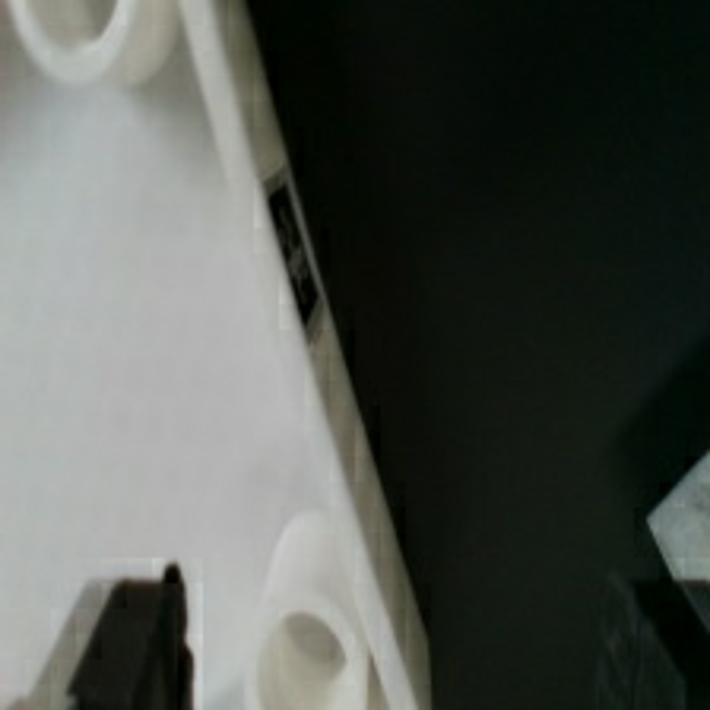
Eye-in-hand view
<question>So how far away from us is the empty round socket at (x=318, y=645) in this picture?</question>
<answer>I'd say 15.3 cm.</answer>
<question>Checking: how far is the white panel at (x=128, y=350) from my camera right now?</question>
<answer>15.0 cm, roughly.</answer>
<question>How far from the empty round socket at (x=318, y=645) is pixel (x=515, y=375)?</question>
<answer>Somewhere around 7.4 cm.</answer>
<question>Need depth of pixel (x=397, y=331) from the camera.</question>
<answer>Close to 14.5 cm.</answer>
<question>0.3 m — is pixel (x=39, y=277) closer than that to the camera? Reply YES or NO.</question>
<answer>YES</answer>
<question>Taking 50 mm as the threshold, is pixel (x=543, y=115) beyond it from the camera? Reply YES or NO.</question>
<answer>YES</answer>
